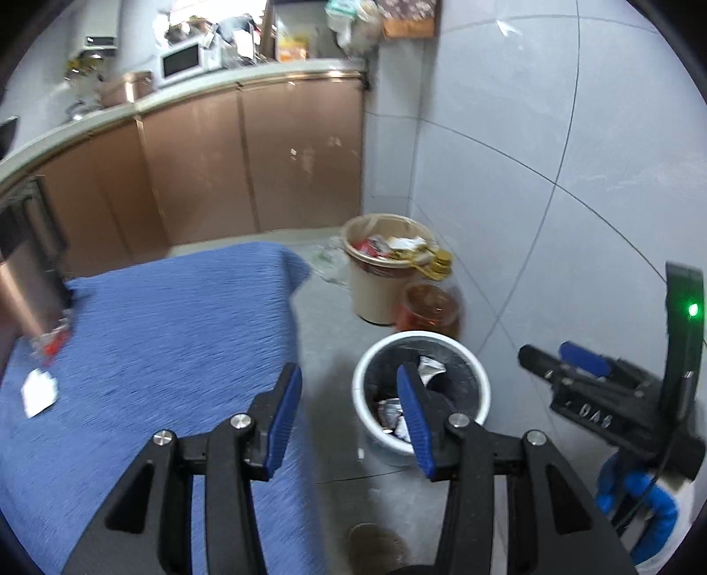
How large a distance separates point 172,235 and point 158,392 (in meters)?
1.12

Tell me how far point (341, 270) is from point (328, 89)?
27.54 inches

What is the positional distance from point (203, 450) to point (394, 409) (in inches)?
22.16

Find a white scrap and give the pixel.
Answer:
[39, 391]

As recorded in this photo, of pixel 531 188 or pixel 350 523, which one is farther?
pixel 350 523

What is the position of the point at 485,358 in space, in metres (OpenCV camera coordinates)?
(0.316, 0.140, 0.558)

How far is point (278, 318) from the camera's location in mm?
287

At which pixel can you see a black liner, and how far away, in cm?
(463, 382), 49.3 cm

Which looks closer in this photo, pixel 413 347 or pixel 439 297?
pixel 413 347

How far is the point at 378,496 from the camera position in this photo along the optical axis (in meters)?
0.50

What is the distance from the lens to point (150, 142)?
2.404 feet

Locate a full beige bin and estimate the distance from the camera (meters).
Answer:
[379,283], 0.733 meters

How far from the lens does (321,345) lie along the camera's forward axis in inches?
32.38

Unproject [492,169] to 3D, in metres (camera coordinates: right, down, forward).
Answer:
(0.290, -0.258, 0.448)

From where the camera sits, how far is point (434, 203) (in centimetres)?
74.6

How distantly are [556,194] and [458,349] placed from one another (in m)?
0.34

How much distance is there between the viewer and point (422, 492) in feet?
1.64

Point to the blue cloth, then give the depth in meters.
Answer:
(168, 344), 0.250 meters

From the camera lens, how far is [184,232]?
1055 millimetres

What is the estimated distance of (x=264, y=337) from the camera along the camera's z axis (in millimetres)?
261

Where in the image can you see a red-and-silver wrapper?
(51, 344)

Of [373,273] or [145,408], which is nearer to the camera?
[145,408]
